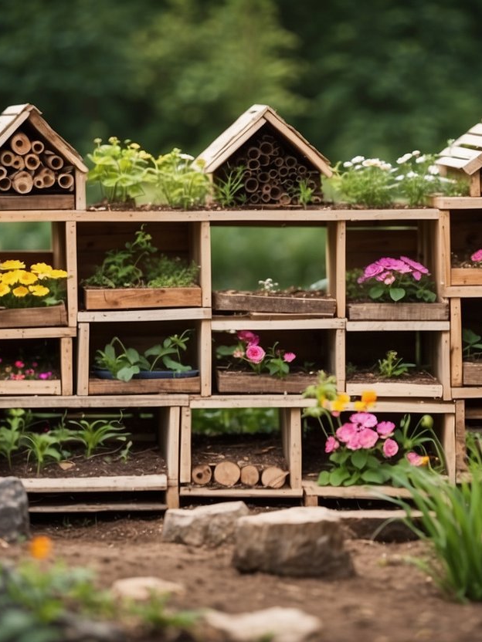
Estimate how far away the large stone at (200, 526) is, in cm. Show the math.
Endpoints: (162, 525), (249, 513)
True size ≈ 37.8 cm
Size in the image = √((249 − 162)² + (525 − 513)²) = 88 px
Focal length ≈ 1110 px
Depth = focal length × true size / size in the image = 1110 × 37.8 / 88 = 476.8 cm
